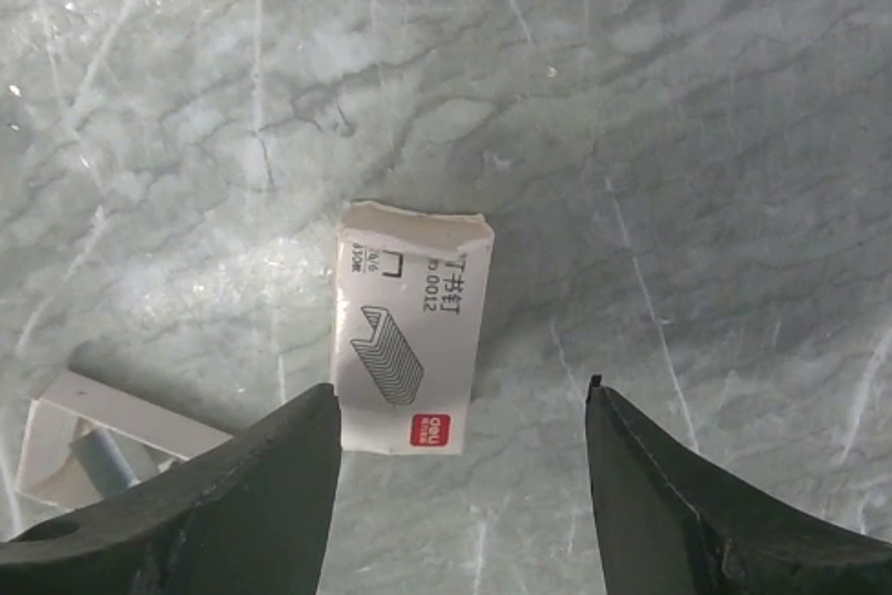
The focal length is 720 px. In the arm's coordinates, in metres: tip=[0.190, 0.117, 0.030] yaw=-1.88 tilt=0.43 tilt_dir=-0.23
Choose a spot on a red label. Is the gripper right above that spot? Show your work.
Red label: at (431, 426)
Spot straight below the gripper: (464, 386)
Error right in the image ≈ -0.007 m
Error up in the image ≈ -0.010 m
Image right, in the arm's axes = (cos(yaw), sin(yaw)) = (cos(-1.88), sin(-1.88)) = (-0.304, -0.953)
Image up, in the arm's axes = (-sin(yaw), cos(yaw)) = (0.953, -0.304)
Move = error right × image right + error up × image up = -0.007 × (-0.304, -0.953) + (-0.010) × (0.953, -0.304) = (-0.007, 0.010) m
New position = tip + move = (0.190, 0.117) + (-0.007, 0.010) = (0.183, 0.127) m
Length of the move = √((-0.007)² + 0.010²) = 0.012 m
Lined up (within 0.02 m)? 0.012 < 0.02, so yes
